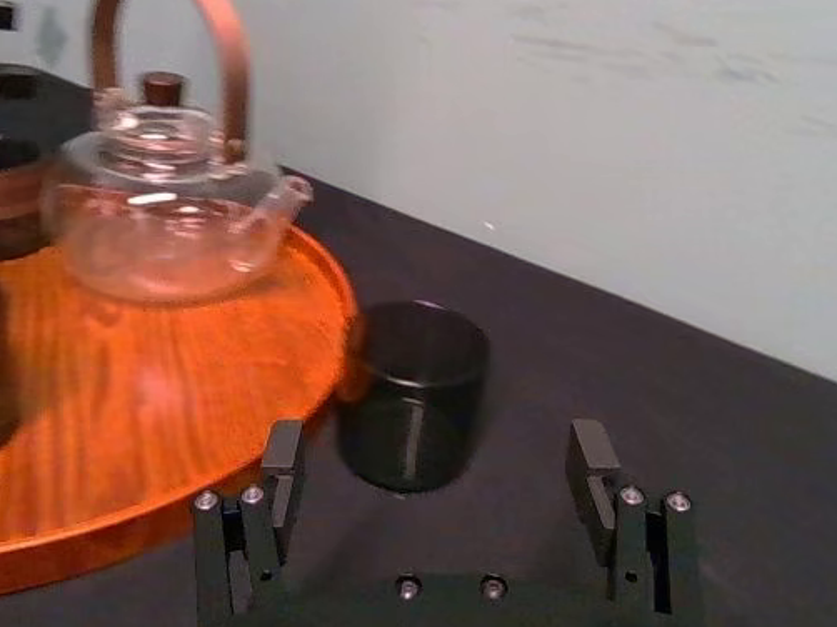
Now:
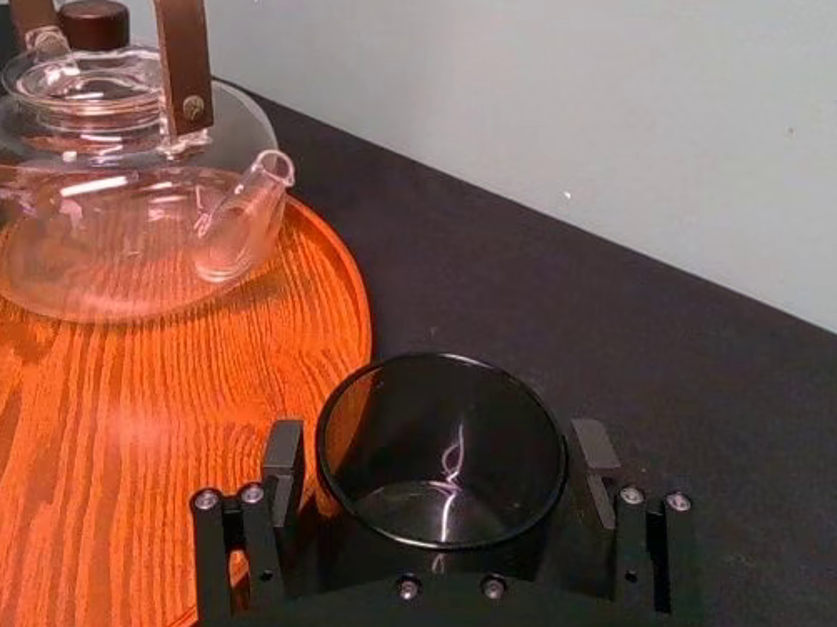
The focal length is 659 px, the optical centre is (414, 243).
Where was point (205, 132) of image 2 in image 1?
[238, 165]
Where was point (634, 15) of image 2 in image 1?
[535, 96]
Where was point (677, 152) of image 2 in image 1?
[567, 192]
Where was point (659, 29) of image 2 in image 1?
[552, 105]
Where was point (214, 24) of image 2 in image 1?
[201, 89]
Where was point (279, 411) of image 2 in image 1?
[293, 355]
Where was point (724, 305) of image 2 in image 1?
[600, 300]
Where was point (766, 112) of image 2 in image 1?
[623, 164]
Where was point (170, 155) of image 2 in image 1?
[217, 180]
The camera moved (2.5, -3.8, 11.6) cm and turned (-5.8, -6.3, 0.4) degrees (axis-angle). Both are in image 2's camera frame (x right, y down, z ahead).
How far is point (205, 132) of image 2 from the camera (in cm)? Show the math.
Same point in image 1: (238, 165)
Lens distortion: small
Without the rotation = (238, 165) rotated by (5.8, 6.3, -0.4) degrees = (311, 100)
Parallax in x = 311 - 205 = 106 px
Pixels from centre = 311 - 414 = -103 px
Depth = (focal length * move right - pixels from centre * move ahead) / parallax = (659 * 2.5 - (-103) * 11.6) / 106 = (1647.5 - (-1194.8)) / 106 = 2842.3 / 106 = 26.8 cm
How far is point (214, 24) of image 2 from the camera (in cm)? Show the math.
Same point in image 1: (201, 89)
Lens distortion: small
Without the rotation = (201, 89) rotated by (5.8, 6.3, -0.4) degrees = (272, 24)
Parallax in x = 272 - 214 = 58 px
Pixels from centre = 272 - 414 = -142 px
Depth = (focal length * move right - pixels from centre * move ahead) / parallax = (659 * 2.5 - (-142) * 11.6) / 58 = (1647.5 - (-1647.2)) / 58 = 3294.7 / 58 = 56.8 cm
